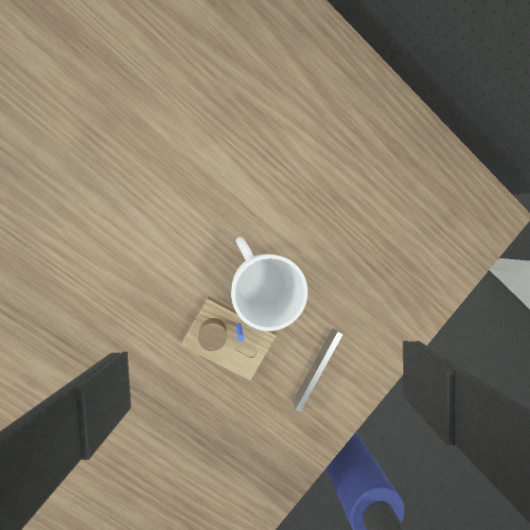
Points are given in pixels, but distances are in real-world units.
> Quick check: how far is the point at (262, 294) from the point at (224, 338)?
0.083 meters
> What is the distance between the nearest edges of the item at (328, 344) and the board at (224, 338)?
0.076 meters
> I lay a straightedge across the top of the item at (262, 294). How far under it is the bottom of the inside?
0.085 meters
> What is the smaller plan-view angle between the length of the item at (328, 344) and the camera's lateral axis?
62 deg
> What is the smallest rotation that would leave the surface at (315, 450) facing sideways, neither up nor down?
90 deg
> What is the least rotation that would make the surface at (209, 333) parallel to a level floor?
0 deg
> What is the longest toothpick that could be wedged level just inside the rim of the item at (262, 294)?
0.081 meters
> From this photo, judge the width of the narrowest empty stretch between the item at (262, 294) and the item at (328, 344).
0.089 meters
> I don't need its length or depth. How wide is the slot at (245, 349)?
0.015 meters
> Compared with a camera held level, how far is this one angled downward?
81 deg
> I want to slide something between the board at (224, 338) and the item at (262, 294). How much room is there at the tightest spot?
0.015 meters
